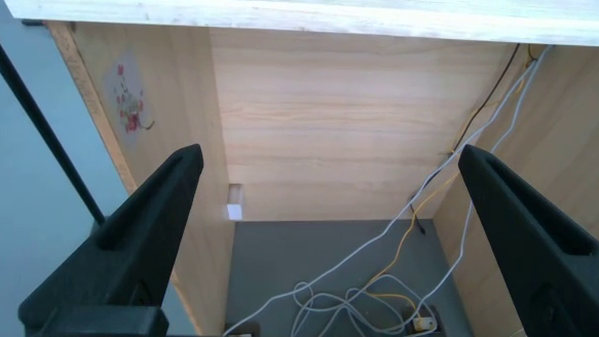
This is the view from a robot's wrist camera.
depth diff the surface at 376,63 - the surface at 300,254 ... -13.5 in
